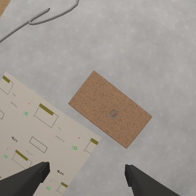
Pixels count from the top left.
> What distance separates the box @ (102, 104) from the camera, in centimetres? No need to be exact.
23 centimetres
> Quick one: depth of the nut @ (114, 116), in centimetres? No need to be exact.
22 centimetres
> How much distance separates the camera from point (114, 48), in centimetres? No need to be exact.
25 centimetres
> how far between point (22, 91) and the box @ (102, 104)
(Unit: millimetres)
143 millimetres
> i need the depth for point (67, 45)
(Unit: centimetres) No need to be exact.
25 centimetres
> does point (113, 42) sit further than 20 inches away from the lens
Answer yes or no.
no
